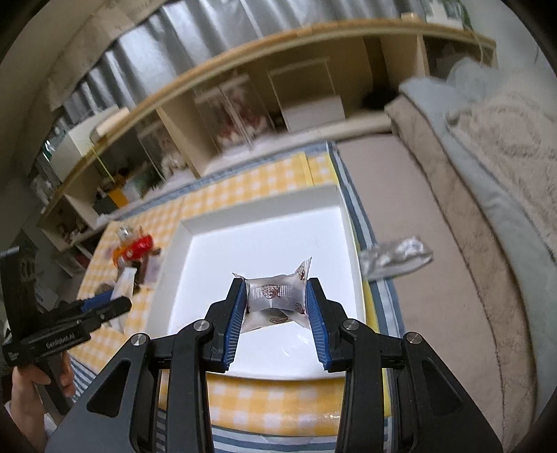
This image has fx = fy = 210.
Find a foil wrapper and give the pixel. column 397, row 260
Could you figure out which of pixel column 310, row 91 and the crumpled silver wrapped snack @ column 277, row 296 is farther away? pixel column 310, row 91
